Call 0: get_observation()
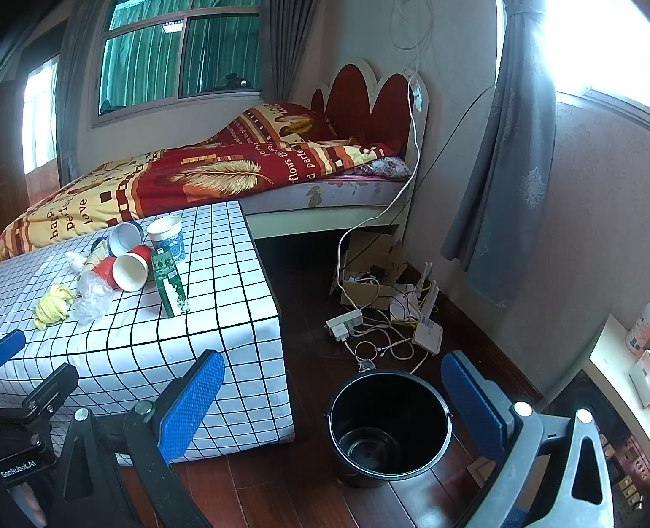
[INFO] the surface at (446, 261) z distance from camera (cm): 99
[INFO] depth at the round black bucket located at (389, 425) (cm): 56
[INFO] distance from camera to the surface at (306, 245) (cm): 142
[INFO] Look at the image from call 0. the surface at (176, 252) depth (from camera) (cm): 42
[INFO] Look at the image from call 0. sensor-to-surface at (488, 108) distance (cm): 64
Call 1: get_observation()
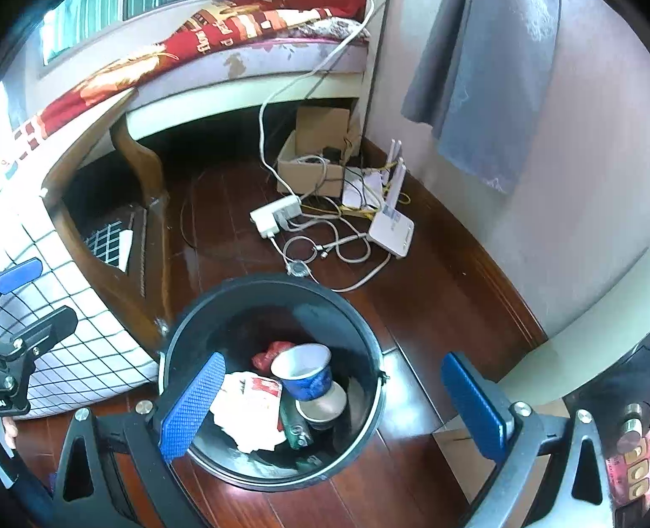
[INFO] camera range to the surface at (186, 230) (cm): 69
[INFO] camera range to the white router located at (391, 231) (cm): 67
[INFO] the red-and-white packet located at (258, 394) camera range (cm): 33
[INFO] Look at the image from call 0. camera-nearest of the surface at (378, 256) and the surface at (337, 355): surface at (337, 355)
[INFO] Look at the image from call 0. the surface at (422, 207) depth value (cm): 107
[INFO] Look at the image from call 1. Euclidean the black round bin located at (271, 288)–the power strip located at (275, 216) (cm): 39
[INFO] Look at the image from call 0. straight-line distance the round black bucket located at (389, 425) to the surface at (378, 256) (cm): 78
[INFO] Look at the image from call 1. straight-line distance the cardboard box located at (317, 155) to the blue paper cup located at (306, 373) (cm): 74
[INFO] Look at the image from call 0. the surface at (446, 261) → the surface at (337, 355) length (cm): 58
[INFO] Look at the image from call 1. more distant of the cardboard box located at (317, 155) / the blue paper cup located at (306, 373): cardboard box
